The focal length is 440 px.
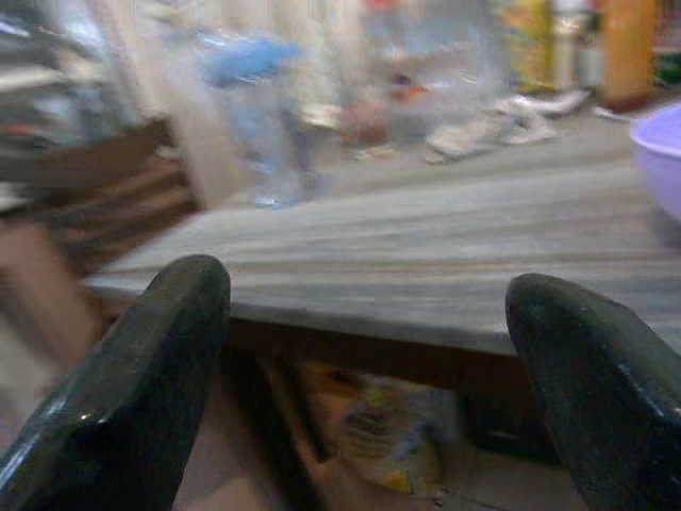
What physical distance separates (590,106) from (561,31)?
0.558 ft

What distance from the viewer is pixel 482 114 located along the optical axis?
0.55m

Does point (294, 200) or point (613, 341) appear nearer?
point (613, 341)

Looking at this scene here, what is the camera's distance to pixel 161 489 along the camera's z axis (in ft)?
0.22

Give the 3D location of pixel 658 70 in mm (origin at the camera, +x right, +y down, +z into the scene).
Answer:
(357, -210, 497)

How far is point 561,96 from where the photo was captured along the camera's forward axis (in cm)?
60.1

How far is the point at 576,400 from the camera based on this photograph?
0.08m

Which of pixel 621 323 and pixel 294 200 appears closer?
pixel 621 323

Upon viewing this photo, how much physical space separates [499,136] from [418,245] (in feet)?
0.83

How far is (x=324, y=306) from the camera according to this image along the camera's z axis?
0.943 feet

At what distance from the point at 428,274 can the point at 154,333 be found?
0.24m

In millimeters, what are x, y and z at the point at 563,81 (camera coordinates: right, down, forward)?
(332, -264, 662)

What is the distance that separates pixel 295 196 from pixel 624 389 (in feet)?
1.51

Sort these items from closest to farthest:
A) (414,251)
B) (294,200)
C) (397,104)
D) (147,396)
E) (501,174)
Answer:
(147,396)
(414,251)
(501,174)
(294,200)
(397,104)

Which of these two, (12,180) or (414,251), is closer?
(414,251)

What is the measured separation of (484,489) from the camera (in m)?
0.89

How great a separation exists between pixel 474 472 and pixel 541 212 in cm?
79.4

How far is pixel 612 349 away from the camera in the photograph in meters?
0.07

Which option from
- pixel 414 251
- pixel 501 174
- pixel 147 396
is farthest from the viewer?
pixel 501 174

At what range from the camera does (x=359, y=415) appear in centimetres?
87.4

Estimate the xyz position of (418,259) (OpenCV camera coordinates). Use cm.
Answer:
(5.1, 0.4, 31.0)

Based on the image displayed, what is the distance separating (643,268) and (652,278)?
10mm

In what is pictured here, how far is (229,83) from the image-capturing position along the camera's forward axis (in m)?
0.45
